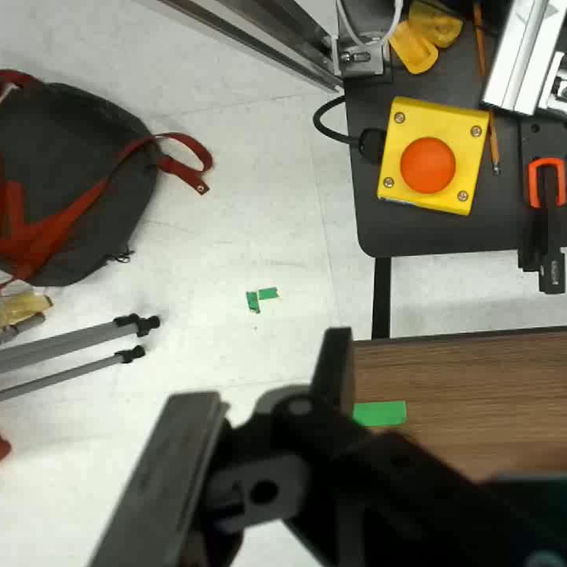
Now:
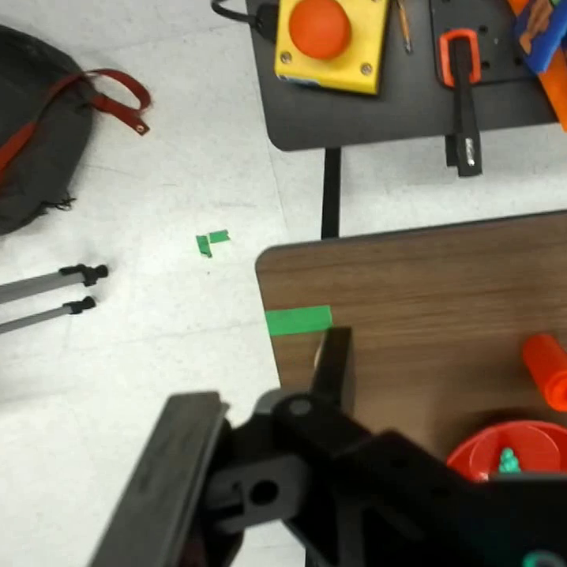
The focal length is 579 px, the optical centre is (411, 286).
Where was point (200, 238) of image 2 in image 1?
[250, 294]
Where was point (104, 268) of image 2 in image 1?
[156, 319]
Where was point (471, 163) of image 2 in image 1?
[555, 283]
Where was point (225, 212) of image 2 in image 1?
[275, 270]
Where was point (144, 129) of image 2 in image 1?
[204, 189]
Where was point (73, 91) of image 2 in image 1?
[142, 152]
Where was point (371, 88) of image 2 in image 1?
[465, 212]
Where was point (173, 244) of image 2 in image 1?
[223, 298]
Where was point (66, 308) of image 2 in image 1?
[118, 357]
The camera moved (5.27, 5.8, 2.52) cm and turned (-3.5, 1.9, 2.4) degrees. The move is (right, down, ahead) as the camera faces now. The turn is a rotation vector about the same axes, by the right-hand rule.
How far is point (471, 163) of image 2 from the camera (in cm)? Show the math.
Same point in image 1: (555, 283)
Lens distortion: small
With the camera's turn undone = (555, 283) rotated by (3.5, -1.9, -2.4) degrees = (534, 242)
Shift in y = 242 - 163 = 79 px
Pixels from centre = 242 - 286 = -44 px
Depth = (focal length × move down - pixels from centre × move ahead) / shift = (579 × 5.8 - (-44) × 2.52) / 79 = (3358.2 - (-110.88)) / 79 = 3469.08 / 79 = 43.9 cm
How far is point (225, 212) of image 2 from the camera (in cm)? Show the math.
Same point in image 1: (275, 270)
Lens distortion: small
With the camera's turn undone = (275, 270) rotated by (3.5, -1.9, -2.4) degrees = (253, 240)
Shift in x = 253 - 225 = 28 px
Pixels from centre = 253 - 411 = -158 px
Depth = (focal length × move right - pixels from centre × move ahead) / shift = (579 × 5.27 - (-158) × 2.52) / 28 = (3051.33 - (-398.16)) / 28 = 3449.49 / 28 = 123.2 cm
